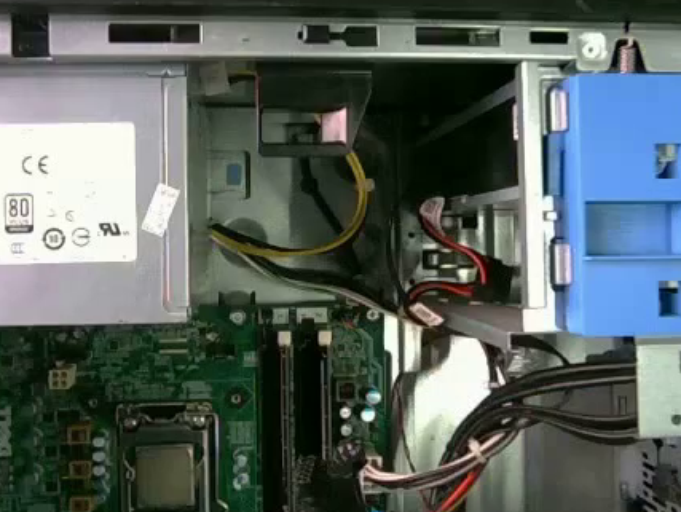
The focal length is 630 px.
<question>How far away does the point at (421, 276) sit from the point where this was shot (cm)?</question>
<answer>35.4</answer>
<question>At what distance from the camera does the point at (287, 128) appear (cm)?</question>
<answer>20.5</answer>
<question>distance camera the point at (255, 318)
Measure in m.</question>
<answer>0.336</answer>
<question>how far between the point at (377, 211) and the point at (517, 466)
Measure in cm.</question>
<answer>17.0</answer>
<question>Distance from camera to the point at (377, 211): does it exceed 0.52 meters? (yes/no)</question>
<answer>no</answer>
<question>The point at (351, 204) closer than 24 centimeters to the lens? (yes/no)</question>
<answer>no</answer>
